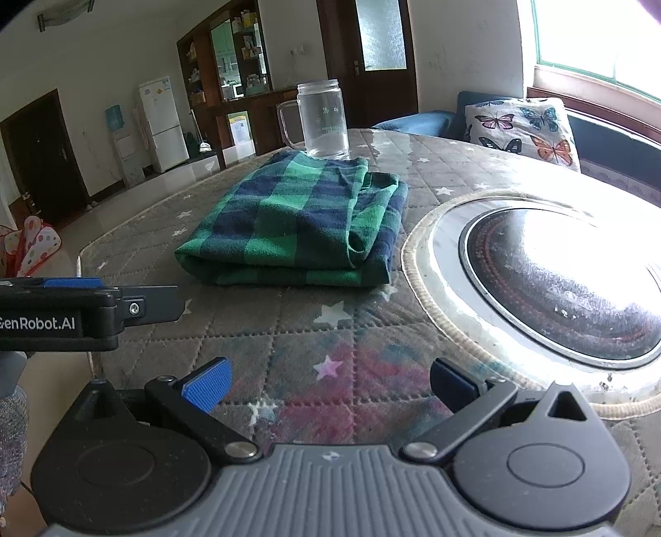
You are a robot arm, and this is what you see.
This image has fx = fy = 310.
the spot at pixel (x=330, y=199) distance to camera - 299 mm
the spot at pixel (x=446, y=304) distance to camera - 209 mm
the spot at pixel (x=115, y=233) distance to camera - 434 mm
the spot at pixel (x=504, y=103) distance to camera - 1272 mm
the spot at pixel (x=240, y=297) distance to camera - 244 mm
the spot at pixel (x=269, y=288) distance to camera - 248 mm
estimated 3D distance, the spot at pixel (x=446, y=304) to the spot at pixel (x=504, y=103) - 1722 mm
